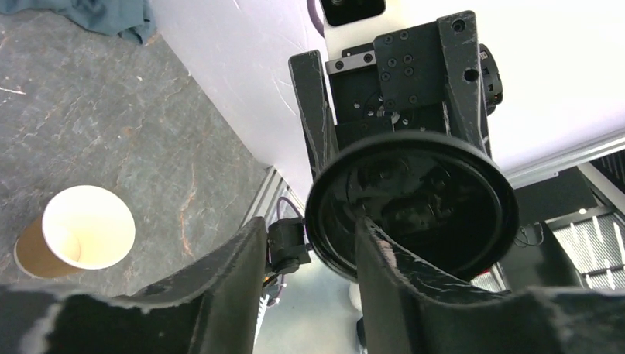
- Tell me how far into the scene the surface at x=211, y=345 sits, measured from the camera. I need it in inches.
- Its depth is about 2.7 in.
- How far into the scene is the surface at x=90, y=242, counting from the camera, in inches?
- The camera is 14.4 in from the surface at x=90, y=242.
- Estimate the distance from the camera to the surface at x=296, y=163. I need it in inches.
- I'd say 34.7 in.
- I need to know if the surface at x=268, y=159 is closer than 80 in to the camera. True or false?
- True.
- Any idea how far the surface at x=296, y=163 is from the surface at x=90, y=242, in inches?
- That's roughly 22.2 in.
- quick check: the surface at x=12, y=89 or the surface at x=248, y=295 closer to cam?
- Should be the surface at x=248, y=295.
